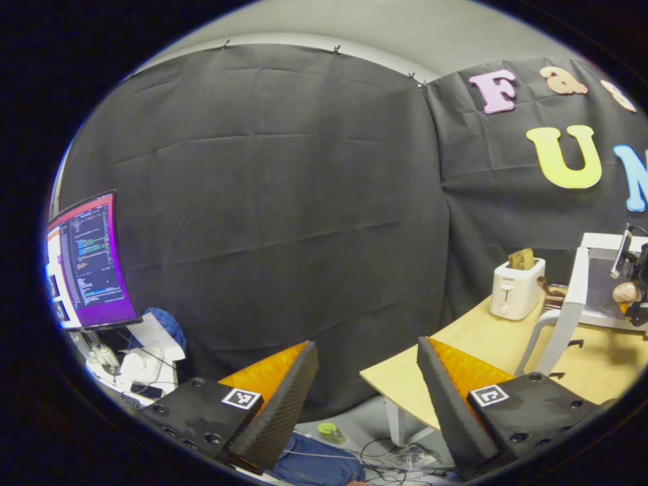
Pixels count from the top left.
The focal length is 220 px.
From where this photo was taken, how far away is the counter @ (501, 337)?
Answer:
0.385 m.
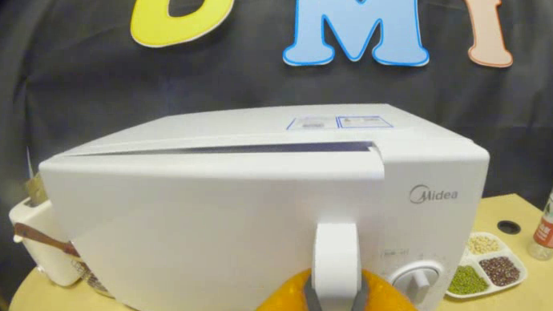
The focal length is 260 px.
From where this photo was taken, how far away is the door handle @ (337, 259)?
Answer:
0.123 m.
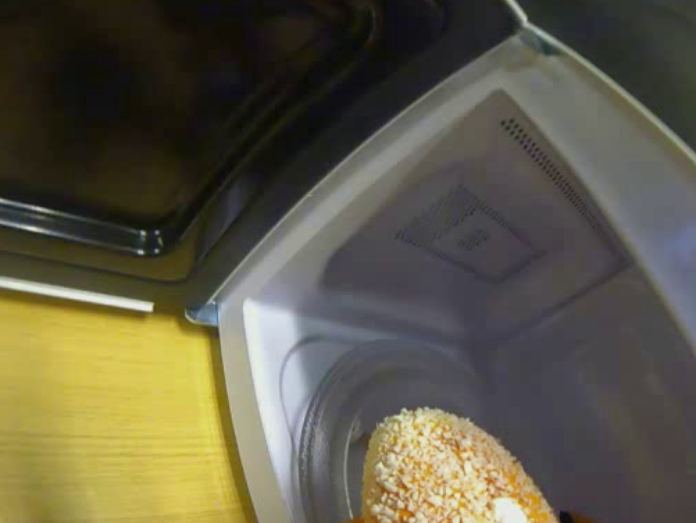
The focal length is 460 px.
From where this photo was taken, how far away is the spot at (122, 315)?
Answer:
0.238 m.
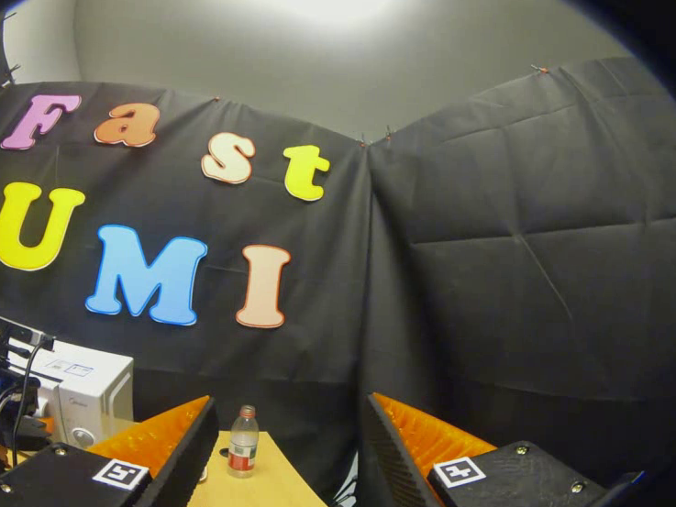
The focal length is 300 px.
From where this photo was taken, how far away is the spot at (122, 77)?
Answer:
0.911 m.
